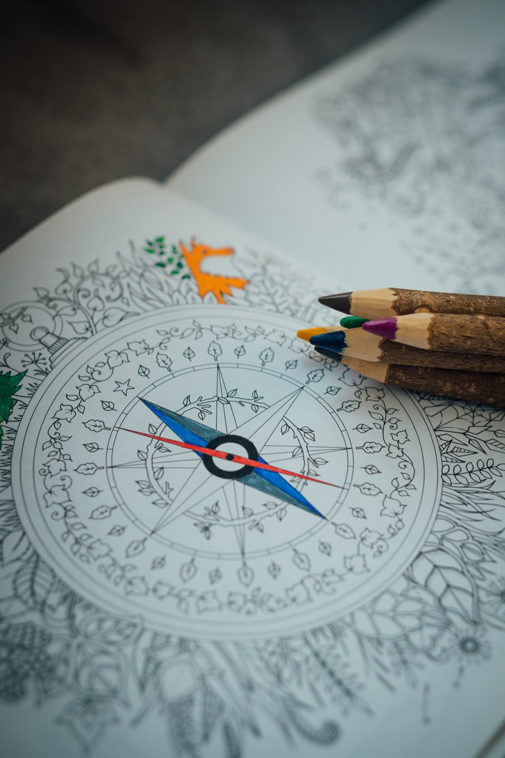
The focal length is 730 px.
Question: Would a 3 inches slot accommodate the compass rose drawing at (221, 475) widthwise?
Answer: No.

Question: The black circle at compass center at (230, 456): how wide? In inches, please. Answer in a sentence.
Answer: A gripper closing on the black circle at compass center at (230, 456) needs an opening of about 0.8 inches.

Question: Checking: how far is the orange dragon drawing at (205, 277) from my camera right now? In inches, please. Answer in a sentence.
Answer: The distance between the lens and the orange dragon drawing at (205, 277) is 12.5 inches.

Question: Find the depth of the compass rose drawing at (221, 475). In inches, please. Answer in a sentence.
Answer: The distance between the camera and the compass rose drawing at (221, 475) comes out to 10.2 inches.

